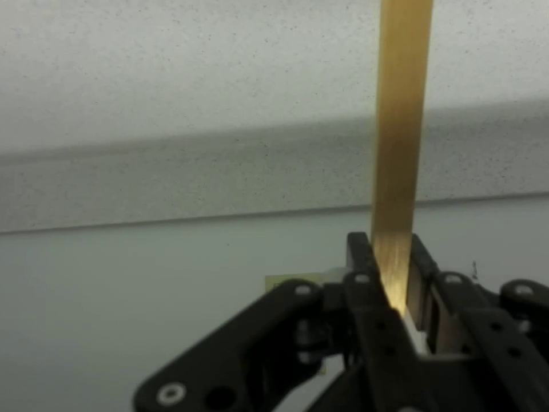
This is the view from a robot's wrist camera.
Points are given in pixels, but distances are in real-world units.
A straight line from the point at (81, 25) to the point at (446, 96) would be 36.8 centimeters long.
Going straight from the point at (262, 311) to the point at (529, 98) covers 47.1 centimeters.
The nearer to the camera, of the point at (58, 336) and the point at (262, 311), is the point at (262, 311).
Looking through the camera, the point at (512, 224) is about 49.0 centimeters away.
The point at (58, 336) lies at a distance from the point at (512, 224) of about 61.3 centimeters.
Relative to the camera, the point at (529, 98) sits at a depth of 45.3 centimeters.
